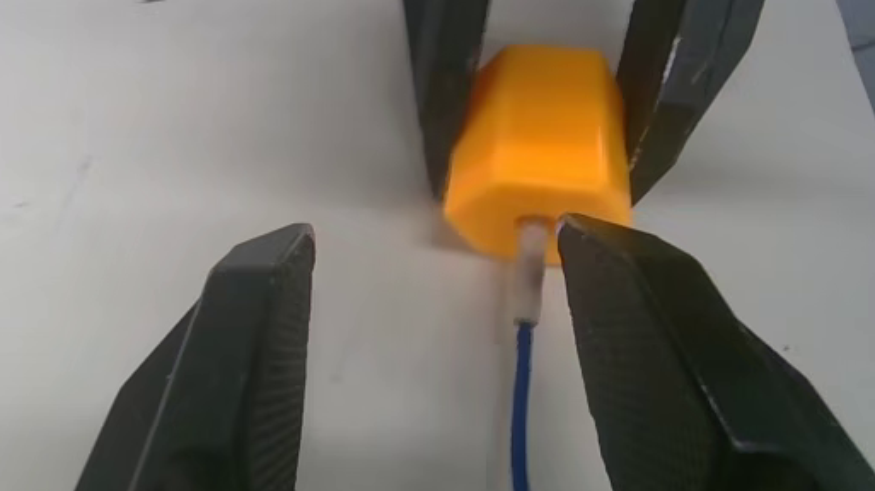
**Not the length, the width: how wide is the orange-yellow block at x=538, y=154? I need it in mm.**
About 28mm

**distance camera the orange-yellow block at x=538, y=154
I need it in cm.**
About 10.6cm

